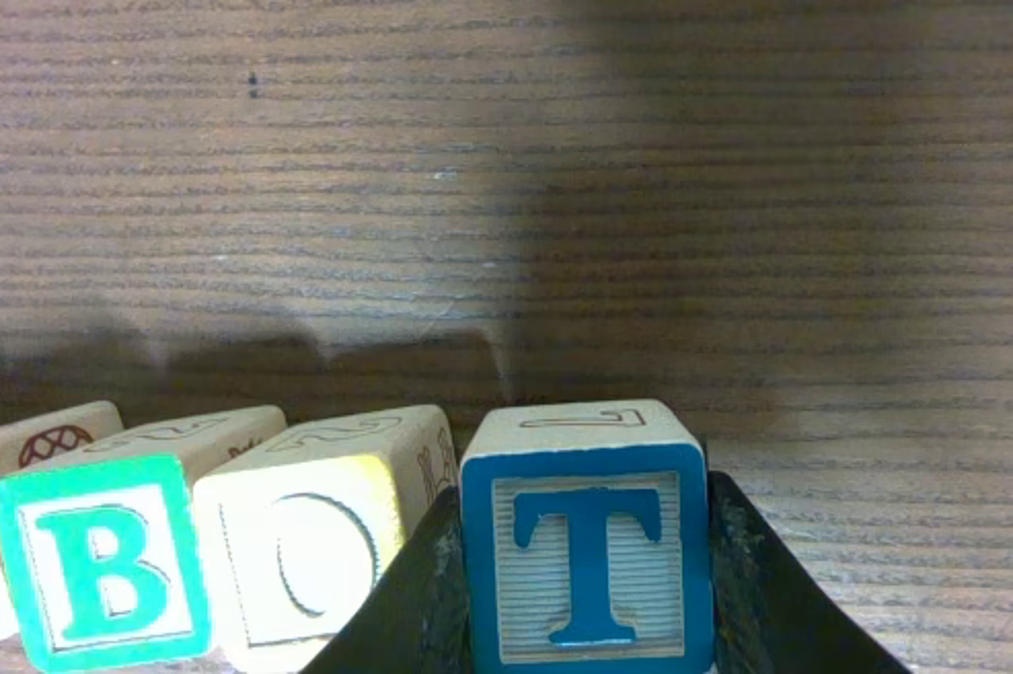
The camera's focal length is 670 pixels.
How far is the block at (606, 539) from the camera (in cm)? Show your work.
Real size ≈ 3.0 cm
Endpoints: (466, 546), (708, 535)
Apparent size = √((708 - 466)² + (546 - 535)²) = 242 px
Depth = focal length · real size / apparent size = 670 · 3.0 / 242 = 8.3 cm
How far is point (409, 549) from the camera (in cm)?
7.5
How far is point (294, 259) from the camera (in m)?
0.121
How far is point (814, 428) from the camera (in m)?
0.116
